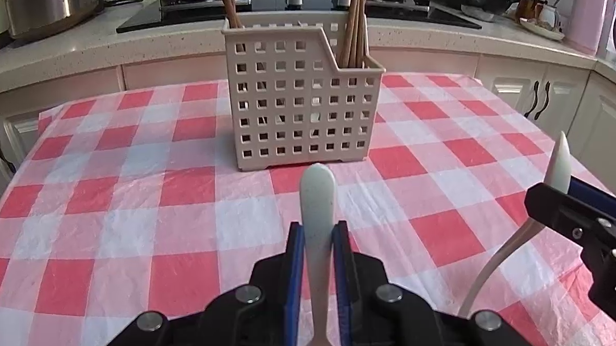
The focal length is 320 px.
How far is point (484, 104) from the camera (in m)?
0.52
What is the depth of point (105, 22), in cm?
58.5
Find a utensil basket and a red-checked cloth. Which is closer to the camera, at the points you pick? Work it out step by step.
Utensil basket: pixel (298, 108), depth ≈ 30.0 cm
Red-checked cloth: pixel (127, 211), depth ≈ 26.7 cm
Depths: 26.7 < 30.0
Closer to the camera: red-checked cloth
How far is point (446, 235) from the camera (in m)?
0.27
